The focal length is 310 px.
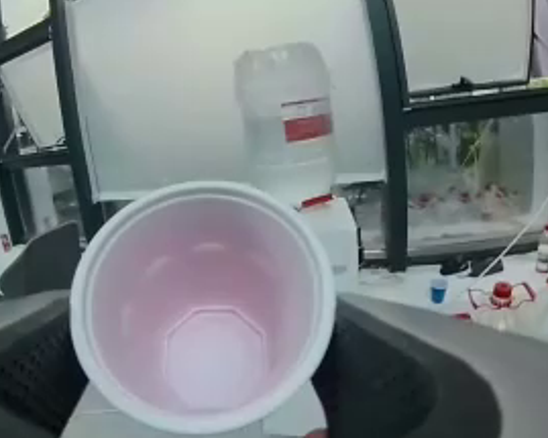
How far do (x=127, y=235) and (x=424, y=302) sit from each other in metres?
1.32

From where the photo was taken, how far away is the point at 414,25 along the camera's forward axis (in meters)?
1.15

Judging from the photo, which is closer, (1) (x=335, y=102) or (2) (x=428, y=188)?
(1) (x=335, y=102)

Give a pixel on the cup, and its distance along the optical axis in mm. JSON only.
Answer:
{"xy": [204, 302], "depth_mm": 105}

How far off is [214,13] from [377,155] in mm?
995

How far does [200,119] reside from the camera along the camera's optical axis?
4.637 feet

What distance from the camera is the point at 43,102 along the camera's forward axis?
1.57m

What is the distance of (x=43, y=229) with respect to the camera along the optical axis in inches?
79.05

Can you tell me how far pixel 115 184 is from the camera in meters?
1.65

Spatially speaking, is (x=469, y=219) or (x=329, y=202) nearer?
(x=329, y=202)

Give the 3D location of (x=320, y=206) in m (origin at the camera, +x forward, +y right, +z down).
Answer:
(0.926, 0.137, -0.034)

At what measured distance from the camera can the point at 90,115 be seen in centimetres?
151.4

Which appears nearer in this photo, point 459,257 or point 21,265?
point 21,265

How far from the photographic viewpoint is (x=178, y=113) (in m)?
1.42

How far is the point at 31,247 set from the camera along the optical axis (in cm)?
95.9

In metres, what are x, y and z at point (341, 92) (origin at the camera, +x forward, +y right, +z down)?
(1.268, 0.307, -0.527)

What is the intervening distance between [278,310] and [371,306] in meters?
0.03

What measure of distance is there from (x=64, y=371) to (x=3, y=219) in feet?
8.62
